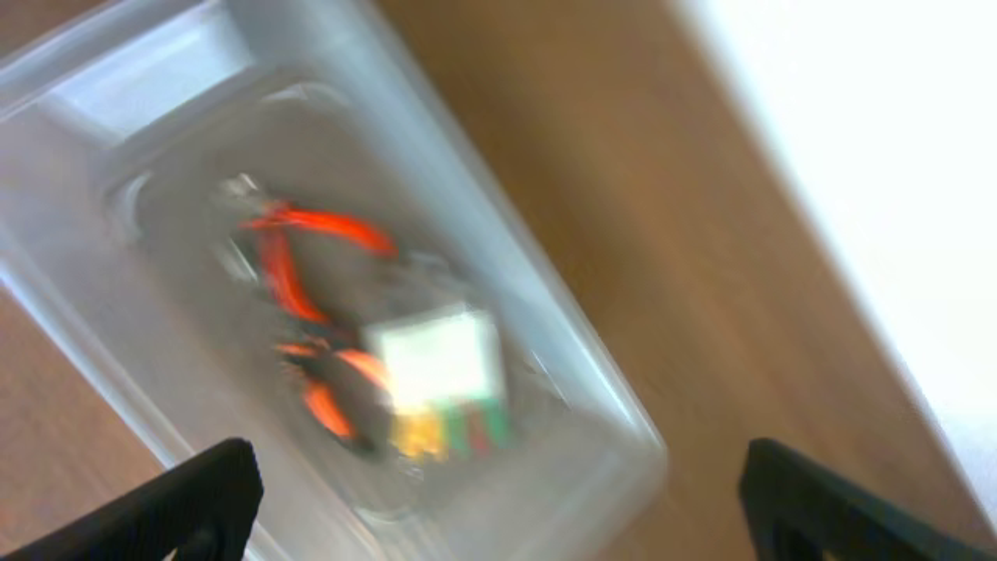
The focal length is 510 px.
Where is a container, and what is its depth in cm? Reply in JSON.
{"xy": [178, 94], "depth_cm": 27.2}
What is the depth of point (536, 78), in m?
0.360
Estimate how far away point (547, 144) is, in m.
0.361
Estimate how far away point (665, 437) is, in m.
0.381
